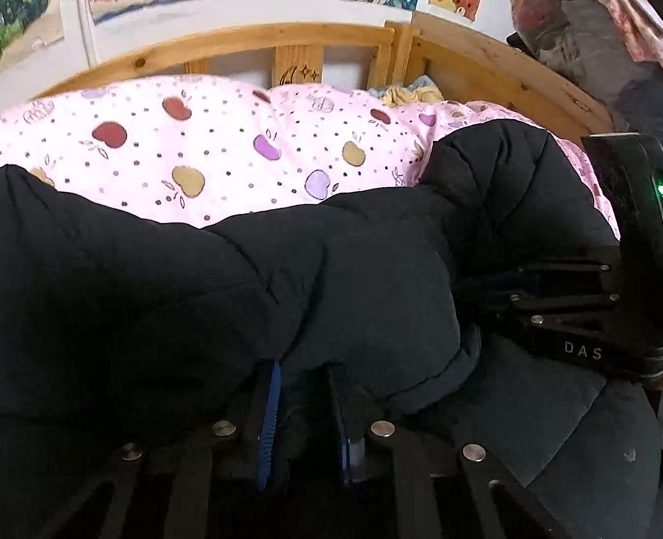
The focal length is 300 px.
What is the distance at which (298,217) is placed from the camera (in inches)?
5.12

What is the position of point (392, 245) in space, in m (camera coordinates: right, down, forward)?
(0.029, -0.011, 0.140)

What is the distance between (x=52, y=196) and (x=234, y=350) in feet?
0.369

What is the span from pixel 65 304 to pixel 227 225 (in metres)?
0.076

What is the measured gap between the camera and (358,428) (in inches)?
2.79

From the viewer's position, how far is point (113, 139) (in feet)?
0.376

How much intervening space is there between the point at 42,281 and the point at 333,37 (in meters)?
0.709

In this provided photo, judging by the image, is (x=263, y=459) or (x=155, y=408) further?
(x=155, y=408)

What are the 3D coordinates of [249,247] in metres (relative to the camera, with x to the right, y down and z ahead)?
(-0.031, -0.009, 0.114)

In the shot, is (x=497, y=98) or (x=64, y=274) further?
(x=497, y=98)

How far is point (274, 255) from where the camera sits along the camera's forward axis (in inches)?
4.51

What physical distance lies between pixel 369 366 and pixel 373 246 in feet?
0.175

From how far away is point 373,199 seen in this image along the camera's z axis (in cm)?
15.8

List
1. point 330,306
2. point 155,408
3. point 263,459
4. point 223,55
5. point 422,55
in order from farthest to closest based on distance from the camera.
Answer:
point 422,55, point 223,55, point 330,306, point 155,408, point 263,459

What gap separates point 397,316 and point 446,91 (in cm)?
71.9

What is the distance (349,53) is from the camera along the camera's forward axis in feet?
2.026

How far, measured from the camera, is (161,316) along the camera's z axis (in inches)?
3.74

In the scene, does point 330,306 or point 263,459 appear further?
point 330,306

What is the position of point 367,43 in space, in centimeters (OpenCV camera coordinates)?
(10.1, -54.8, 58.3)

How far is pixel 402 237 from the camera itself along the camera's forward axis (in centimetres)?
14.7

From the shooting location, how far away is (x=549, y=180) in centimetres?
16.6

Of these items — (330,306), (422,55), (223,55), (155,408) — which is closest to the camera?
(155,408)

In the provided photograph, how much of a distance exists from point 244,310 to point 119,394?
0.190ft
